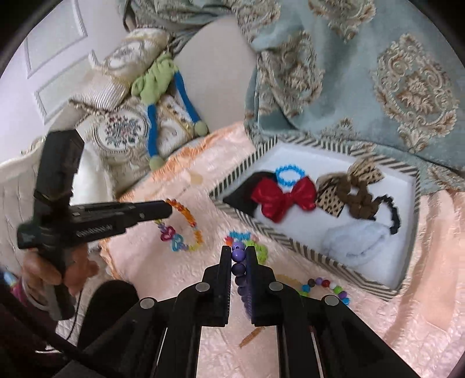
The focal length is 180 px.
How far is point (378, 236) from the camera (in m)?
0.152
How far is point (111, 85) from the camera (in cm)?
54.7
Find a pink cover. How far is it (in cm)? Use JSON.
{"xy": [186, 176], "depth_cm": 49.6}
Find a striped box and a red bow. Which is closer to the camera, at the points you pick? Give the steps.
Striped box: pixel (372, 286), depth ≈ 13.4 cm
Red bow: pixel (275, 202), depth ≈ 27.7 cm
Depths: 13.4 < 27.7
Closer to the camera: striped box
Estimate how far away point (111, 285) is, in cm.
27.3
